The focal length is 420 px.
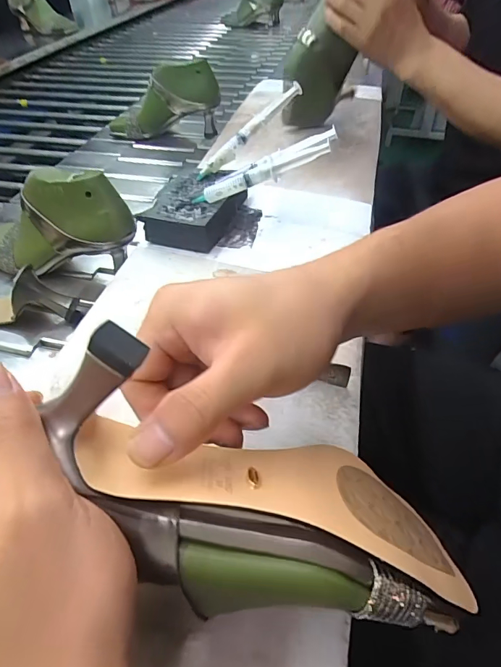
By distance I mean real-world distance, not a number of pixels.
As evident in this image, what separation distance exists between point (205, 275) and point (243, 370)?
0.268 metres

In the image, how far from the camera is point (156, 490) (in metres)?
0.166

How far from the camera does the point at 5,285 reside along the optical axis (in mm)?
533

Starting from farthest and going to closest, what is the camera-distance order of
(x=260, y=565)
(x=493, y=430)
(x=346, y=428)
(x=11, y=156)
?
1. (x=11, y=156)
2. (x=493, y=430)
3. (x=346, y=428)
4. (x=260, y=565)

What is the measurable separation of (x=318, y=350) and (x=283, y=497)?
66mm

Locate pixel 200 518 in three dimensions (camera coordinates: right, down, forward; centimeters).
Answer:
(-2.1, 7.5, 17.1)

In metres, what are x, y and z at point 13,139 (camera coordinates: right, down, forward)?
(-0.482, -0.393, 0.853)

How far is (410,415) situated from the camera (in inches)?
20.12

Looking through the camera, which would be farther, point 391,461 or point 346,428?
point 391,461

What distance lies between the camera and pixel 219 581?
0.555 feet

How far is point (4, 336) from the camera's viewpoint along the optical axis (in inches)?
17.86

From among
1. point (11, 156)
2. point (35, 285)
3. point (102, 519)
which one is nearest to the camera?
point (102, 519)

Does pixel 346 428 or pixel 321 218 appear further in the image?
pixel 321 218

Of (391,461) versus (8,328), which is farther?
(391,461)

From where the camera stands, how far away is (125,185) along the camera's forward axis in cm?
69.8

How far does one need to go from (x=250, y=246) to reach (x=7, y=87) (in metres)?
1.059

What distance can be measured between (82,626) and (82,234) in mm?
402

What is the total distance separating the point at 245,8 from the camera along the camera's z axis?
5.230ft

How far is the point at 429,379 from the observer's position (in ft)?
1.664

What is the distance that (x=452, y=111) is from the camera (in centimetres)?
56.8

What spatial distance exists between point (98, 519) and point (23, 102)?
120.6 centimetres

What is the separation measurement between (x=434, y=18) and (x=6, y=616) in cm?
99.5

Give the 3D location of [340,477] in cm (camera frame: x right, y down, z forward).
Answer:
(4.6, 7.4, 21.5)
